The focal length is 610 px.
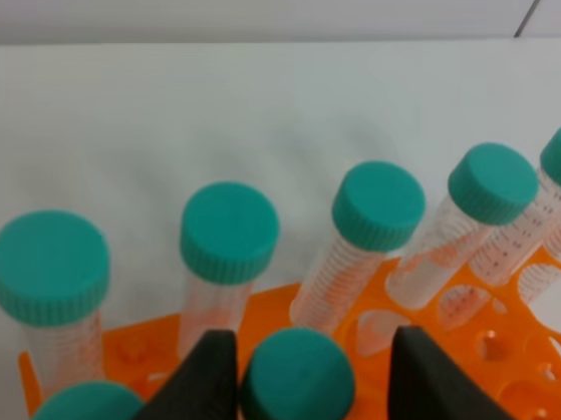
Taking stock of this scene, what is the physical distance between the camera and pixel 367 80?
39.6cm

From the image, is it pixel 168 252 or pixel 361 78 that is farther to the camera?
pixel 361 78

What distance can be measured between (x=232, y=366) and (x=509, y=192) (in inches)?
3.62

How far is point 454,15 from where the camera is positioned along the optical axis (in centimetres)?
43.6

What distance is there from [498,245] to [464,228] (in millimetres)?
37

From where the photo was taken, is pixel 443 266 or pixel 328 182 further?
pixel 328 182

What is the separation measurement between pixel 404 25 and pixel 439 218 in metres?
0.28

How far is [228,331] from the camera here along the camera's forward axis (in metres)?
0.12

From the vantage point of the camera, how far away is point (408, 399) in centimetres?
10.6

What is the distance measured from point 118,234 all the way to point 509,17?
1.101 ft

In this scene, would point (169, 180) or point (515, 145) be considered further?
point (515, 145)

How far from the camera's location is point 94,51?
35.8cm

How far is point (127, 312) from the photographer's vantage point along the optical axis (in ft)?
0.84

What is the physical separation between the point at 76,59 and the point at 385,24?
20.6 cm

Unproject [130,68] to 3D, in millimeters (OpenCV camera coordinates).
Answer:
(-85, -81, 355)

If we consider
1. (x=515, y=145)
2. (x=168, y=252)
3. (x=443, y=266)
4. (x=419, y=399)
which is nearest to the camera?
(x=419, y=399)

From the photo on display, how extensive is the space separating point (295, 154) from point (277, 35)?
0.11 metres

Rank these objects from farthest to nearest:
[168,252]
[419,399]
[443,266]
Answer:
1. [168,252]
2. [443,266]
3. [419,399]

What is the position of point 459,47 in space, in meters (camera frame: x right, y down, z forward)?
(0.130, -0.118, 0.445)

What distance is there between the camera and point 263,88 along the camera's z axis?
14.53 inches

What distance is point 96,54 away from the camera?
14.05 inches

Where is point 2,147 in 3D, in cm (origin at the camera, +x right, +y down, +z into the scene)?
(-13.3, -3.0, 29.9)

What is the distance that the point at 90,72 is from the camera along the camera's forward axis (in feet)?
1.14
